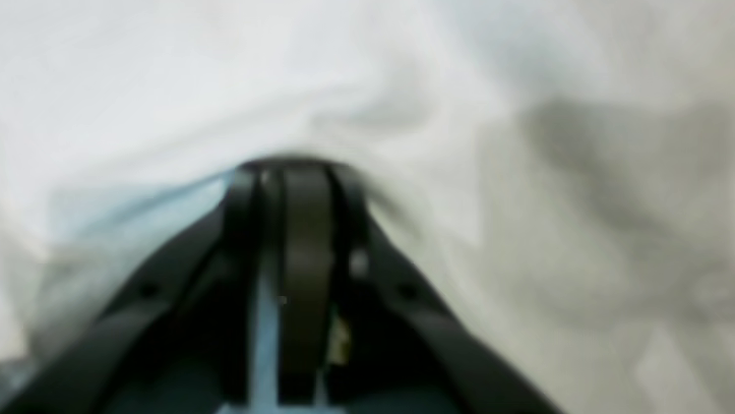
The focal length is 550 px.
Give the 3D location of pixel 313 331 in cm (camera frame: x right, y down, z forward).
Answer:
(-1.0, 2.2, 9.5)

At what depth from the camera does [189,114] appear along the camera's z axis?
11.3 centimetres

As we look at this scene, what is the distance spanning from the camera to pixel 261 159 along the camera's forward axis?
0.385 feet

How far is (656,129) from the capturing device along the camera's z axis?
0.403ft

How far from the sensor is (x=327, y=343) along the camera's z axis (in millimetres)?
98

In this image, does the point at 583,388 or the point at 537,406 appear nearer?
the point at 537,406

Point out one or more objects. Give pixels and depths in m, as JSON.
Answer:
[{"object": "t-shirt", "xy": [242, 24], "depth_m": 0.114}]

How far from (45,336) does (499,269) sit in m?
0.10

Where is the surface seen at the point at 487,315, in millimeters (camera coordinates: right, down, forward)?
(26, 24, 124)

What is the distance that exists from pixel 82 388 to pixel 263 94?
7.1 cm

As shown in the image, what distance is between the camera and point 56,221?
0.365 feet

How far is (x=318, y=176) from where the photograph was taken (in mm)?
101

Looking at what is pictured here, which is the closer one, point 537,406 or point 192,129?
point 537,406

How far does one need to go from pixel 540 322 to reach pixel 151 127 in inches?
3.68

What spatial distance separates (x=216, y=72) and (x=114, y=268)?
0.05m

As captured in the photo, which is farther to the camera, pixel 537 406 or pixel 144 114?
pixel 144 114

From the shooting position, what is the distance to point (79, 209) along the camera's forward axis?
0.366ft

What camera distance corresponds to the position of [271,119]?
0.380ft
